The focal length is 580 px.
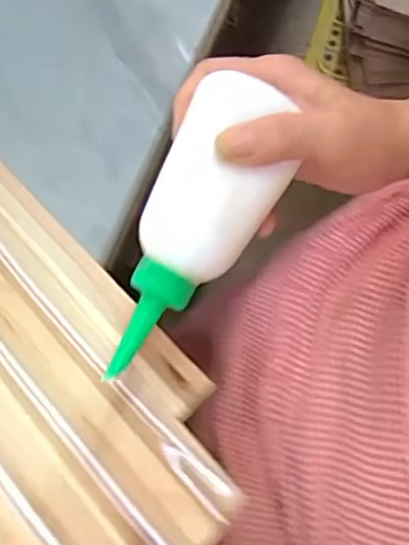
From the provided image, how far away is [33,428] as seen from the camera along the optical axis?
328 mm

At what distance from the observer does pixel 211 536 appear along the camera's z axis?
1.090 feet

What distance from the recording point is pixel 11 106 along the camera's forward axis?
0.400 meters

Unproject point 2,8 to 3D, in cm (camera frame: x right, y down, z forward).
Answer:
(-15.2, -19.6, 41.1)

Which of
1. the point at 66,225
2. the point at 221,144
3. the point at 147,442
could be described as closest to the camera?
the point at 221,144

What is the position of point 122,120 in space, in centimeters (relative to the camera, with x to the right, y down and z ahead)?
(-5.8, -10.8, 40.0)

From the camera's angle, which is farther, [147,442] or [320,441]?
[320,441]

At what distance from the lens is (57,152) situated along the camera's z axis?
397mm

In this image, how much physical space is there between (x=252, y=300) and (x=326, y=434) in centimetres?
11.0

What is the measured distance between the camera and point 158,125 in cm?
39.8

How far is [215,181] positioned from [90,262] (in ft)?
0.442

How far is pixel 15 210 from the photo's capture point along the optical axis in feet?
1.252

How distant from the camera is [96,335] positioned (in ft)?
1.178

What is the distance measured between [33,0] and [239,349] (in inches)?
11.93

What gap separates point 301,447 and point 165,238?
191mm

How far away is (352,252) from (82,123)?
214 millimetres

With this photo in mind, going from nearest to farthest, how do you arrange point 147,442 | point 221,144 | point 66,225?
point 221,144
point 147,442
point 66,225

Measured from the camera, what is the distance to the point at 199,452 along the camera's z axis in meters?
0.351

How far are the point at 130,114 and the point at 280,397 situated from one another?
21.9 cm

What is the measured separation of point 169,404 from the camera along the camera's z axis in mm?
357

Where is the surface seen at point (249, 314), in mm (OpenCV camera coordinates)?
(35, 27, 458)
